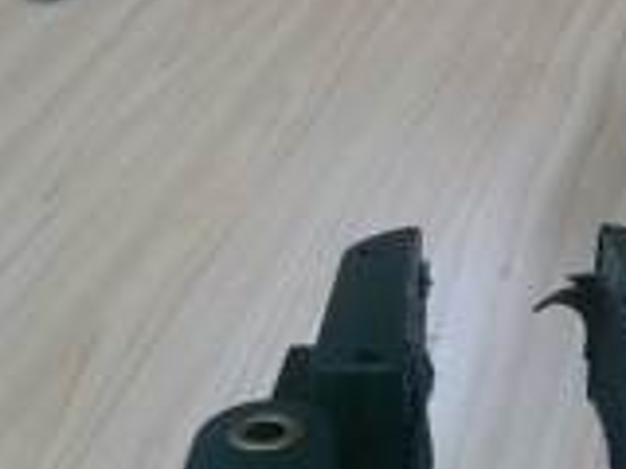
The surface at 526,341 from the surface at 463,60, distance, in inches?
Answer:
5.0 in.
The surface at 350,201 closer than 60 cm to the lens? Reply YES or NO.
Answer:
YES.
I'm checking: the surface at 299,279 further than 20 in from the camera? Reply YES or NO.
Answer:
NO.
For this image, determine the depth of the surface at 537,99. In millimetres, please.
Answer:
299 mm.
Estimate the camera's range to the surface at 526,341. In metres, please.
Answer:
0.241 m.
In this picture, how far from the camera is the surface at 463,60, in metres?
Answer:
0.324 m.
